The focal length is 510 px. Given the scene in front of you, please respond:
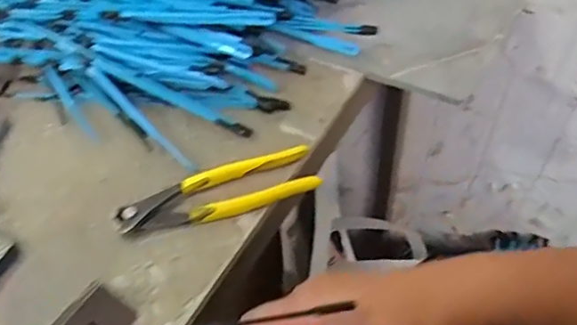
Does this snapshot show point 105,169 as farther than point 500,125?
No

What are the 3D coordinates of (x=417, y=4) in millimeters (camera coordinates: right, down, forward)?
(143, -176, 569)

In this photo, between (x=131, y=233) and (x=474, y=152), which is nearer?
(x=131, y=233)

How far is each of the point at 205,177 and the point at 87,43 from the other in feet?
0.63

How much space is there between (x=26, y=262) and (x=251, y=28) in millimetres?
293

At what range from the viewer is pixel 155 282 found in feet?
1.23

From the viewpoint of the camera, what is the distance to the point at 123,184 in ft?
1.45

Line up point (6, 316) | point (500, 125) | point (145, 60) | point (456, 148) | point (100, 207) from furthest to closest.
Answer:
point (456, 148), point (500, 125), point (145, 60), point (100, 207), point (6, 316)

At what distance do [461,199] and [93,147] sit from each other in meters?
0.60

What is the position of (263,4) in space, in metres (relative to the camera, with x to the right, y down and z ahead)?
(-0.025, -0.156, 0.501)

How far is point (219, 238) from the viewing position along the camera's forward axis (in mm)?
395

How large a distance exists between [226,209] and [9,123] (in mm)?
262

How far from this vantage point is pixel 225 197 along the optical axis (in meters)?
0.42

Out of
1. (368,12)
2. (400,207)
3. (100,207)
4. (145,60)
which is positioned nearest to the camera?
(100,207)

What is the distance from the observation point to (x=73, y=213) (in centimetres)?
42.8

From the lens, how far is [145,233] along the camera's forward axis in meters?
0.40

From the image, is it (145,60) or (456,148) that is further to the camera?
(456,148)

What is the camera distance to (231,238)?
1.293ft

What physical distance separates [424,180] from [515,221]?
154 millimetres

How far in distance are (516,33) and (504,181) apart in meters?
0.26

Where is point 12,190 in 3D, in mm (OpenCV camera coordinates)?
(-244, 24, 442)

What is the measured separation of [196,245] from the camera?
0.39 metres

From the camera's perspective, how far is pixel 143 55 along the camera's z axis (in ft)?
1.56
